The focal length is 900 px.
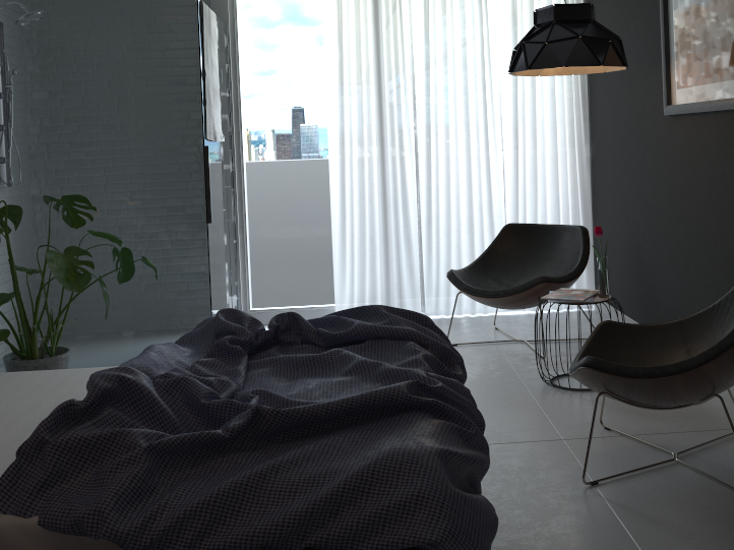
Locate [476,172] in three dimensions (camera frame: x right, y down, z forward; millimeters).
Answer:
(768, -719, 6252)

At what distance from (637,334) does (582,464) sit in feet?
2.03

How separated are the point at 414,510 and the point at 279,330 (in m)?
1.31

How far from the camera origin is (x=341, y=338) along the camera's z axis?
122 inches

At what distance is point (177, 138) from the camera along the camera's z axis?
5060 millimetres

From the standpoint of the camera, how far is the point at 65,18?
495 centimetres

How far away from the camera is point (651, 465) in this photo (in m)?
3.39

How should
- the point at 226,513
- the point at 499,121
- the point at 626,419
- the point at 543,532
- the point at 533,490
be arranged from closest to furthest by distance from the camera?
the point at 226,513 < the point at 543,532 < the point at 533,490 < the point at 626,419 < the point at 499,121

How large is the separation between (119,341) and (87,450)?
3.08m

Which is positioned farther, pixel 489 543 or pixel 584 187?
pixel 584 187

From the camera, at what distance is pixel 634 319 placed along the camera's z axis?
5477mm

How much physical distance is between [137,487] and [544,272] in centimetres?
386

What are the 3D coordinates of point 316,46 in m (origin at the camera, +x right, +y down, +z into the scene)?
(-0.36, -1.61, 6.22)

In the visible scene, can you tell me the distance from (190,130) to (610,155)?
8.76 ft

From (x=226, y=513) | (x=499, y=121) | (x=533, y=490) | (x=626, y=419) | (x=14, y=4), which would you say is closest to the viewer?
(x=226, y=513)

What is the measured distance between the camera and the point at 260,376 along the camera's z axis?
2.95 m

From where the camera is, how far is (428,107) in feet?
20.0

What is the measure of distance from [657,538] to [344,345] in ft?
3.87

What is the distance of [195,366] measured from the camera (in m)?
2.98

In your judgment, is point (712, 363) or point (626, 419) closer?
point (712, 363)

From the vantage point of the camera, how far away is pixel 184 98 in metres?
5.03

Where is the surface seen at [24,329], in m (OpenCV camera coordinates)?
(-1.63, 0.25, 4.45)

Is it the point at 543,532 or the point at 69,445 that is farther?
the point at 543,532
